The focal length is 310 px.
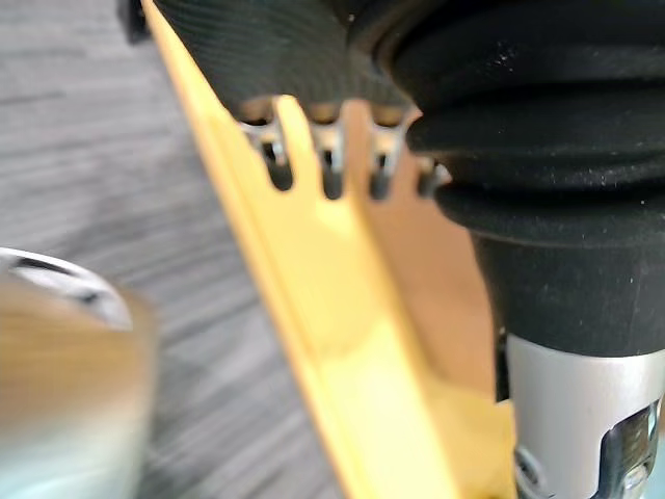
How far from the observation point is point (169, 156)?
0.466m

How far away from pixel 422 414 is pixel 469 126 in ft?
1.416

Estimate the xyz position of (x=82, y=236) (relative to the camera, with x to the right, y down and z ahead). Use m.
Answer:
(-0.337, -0.029, 0.408)

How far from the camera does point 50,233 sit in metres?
0.391

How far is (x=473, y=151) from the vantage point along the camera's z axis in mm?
58

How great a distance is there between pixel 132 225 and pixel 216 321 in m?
0.181

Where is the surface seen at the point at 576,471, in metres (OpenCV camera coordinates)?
(0.047, 0.043, 0.062)

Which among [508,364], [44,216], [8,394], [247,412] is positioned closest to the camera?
[508,364]

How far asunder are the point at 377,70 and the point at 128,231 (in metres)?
0.470

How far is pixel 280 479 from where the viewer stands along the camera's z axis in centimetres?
50.8

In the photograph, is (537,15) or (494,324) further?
(494,324)

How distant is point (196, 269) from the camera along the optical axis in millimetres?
476

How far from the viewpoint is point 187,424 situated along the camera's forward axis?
45.0 cm

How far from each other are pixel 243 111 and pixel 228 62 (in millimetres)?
27

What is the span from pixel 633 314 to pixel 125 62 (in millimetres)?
600

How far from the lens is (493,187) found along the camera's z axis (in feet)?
0.202

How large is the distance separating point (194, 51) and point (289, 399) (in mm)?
539

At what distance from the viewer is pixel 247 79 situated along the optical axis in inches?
3.64

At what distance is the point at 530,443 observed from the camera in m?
0.070

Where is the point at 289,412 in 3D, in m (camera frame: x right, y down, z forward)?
(-0.087, 0.260, 0.529)

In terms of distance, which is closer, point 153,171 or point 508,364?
point 508,364

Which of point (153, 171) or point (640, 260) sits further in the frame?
point (153, 171)

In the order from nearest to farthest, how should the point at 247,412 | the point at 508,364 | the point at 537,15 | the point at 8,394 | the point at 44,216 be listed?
the point at 537,15
the point at 508,364
the point at 8,394
the point at 44,216
the point at 247,412
